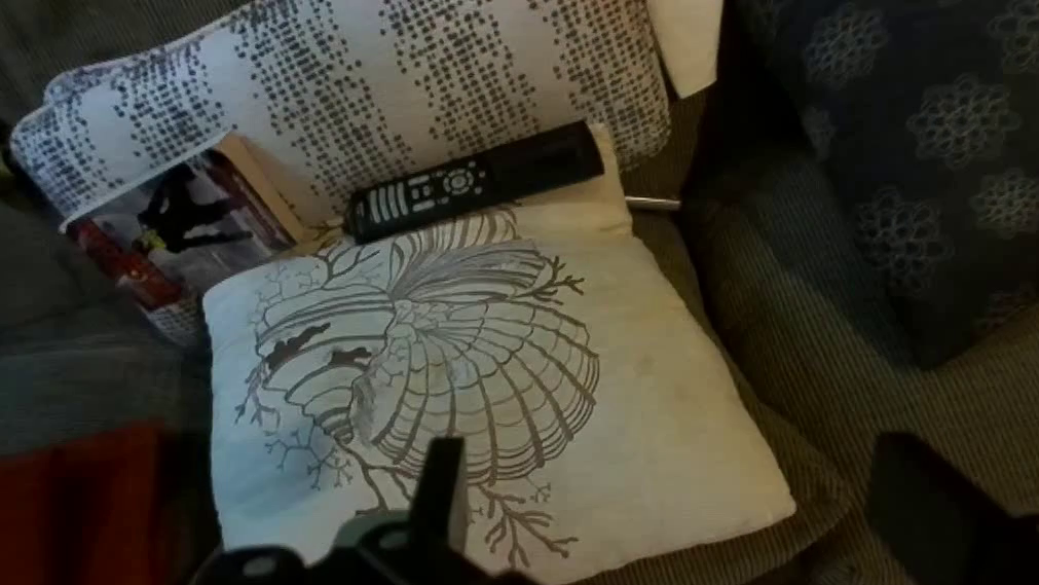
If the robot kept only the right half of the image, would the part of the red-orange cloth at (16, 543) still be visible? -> no
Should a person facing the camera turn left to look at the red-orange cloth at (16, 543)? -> no
